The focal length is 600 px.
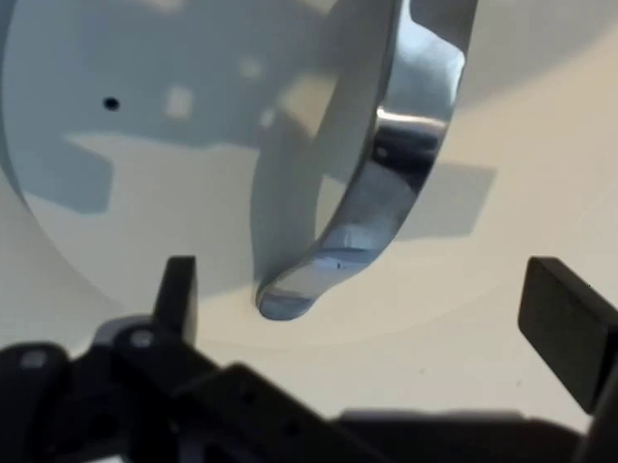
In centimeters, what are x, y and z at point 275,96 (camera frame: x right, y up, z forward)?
(-1.0, 4.0, 17.7)

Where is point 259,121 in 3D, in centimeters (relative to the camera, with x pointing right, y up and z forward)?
(-1.5, 3.4, 18.2)

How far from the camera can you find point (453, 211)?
8.76 inches

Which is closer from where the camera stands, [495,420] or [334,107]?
[495,420]

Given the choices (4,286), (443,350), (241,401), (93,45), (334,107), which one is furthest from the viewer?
(443,350)

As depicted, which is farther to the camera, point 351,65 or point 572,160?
point 572,160

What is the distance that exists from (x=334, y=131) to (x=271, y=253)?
0.166 ft

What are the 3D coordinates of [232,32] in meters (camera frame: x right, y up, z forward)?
(-0.021, 0.055, 0.162)

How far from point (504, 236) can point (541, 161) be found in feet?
0.108

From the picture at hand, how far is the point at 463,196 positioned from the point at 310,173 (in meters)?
0.058

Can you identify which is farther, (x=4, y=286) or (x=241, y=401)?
(x=4, y=286)

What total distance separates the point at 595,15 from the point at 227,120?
0.112 metres

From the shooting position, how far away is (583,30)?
0.188 meters

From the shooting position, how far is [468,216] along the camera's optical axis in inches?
8.88

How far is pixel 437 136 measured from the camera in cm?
16.1

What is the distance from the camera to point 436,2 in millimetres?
153

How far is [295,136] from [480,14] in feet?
0.206

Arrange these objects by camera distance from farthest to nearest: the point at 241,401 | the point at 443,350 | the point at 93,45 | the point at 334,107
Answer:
the point at 443,350, the point at 334,107, the point at 93,45, the point at 241,401

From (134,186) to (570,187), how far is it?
154 mm

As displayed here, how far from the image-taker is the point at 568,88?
20.0 centimetres

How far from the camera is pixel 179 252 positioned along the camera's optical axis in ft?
0.670

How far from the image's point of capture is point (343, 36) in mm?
171

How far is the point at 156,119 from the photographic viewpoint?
17.4 centimetres
